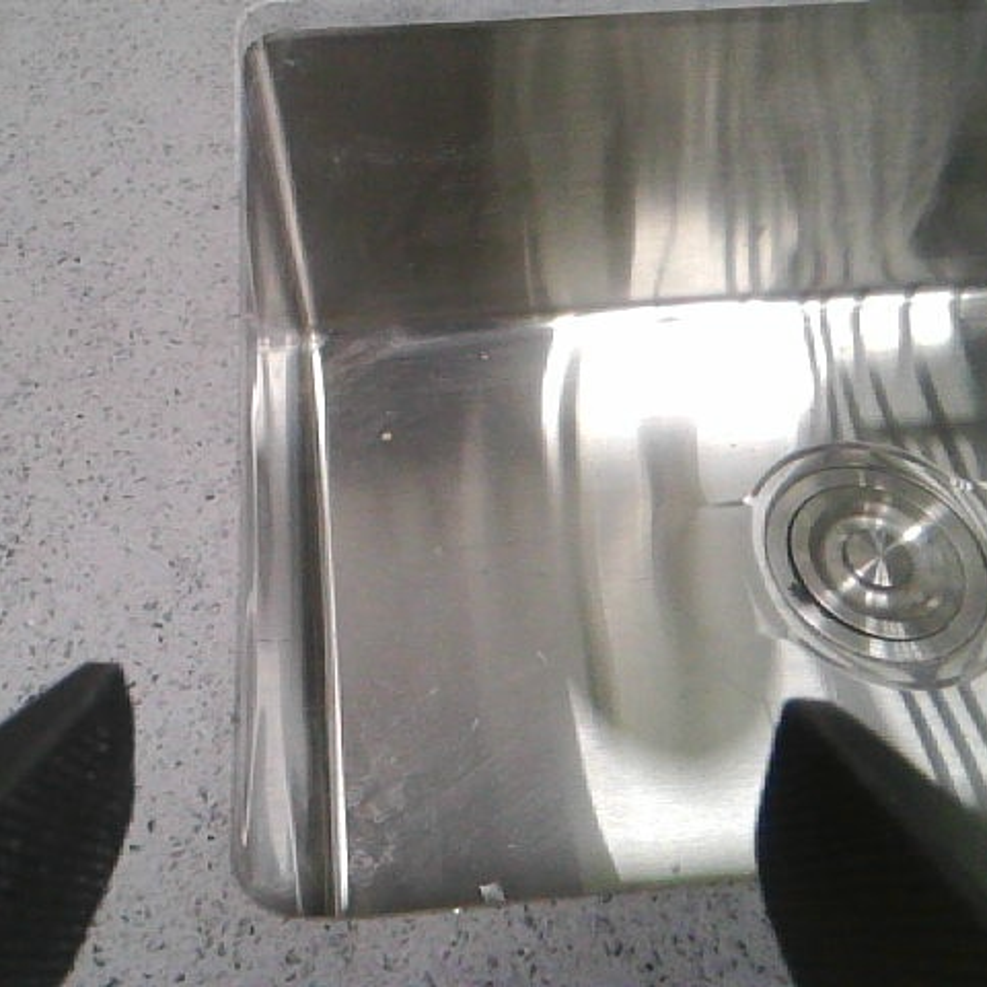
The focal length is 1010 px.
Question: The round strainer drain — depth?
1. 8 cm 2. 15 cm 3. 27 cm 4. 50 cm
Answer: 4

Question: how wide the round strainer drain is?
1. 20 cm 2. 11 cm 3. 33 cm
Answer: 2

